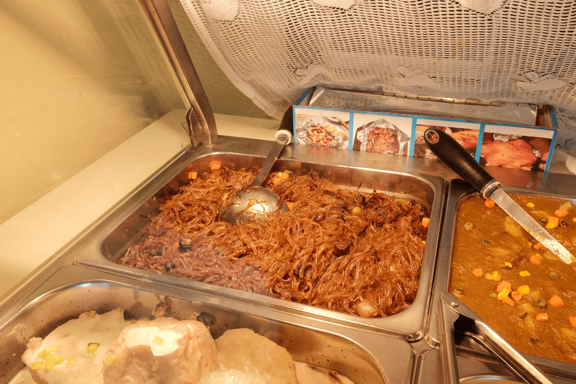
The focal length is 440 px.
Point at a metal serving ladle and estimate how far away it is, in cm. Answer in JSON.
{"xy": [256, 192], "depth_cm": 47.5}
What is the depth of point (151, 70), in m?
0.488
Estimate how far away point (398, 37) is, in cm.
41.9
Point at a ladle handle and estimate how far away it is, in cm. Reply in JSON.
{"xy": [276, 147], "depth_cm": 54.0}
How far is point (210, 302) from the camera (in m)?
0.360
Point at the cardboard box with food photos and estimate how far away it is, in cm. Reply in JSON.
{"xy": [413, 131], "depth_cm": 49.2}
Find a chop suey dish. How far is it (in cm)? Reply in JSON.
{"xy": [293, 242], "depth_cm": 42.7}
